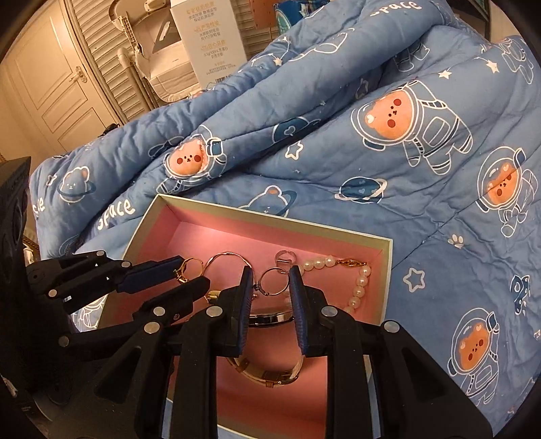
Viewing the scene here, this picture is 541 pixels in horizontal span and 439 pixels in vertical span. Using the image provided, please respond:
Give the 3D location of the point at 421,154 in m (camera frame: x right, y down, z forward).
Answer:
(0.135, -0.056, 0.142)

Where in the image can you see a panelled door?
(50, 84)

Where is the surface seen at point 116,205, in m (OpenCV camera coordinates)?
(-0.181, -0.014, 0.197)

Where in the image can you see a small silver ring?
(283, 259)

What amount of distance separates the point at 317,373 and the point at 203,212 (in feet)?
0.538

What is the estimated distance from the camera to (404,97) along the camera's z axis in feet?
0.409

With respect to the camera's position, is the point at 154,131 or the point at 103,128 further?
the point at 103,128

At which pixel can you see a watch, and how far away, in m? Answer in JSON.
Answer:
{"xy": [270, 317], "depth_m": 0.120}

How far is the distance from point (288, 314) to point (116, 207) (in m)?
0.221

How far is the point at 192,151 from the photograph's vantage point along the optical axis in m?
0.194

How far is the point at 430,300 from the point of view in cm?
13.0

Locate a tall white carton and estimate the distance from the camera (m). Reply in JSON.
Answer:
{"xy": [210, 44], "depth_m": 0.294}

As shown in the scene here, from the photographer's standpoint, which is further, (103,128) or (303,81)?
(103,128)

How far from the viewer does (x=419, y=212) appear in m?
0.173

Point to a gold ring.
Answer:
(189, 264)

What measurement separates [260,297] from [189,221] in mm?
108

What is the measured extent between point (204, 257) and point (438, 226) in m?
0.238

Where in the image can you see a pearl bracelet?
(358, 287)

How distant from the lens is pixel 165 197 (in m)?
0.174

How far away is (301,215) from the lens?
195 millimetres

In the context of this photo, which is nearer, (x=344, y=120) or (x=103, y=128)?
(x=344, y=120)

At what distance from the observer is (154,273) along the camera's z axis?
13.1 cm

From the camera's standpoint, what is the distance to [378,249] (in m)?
0.138
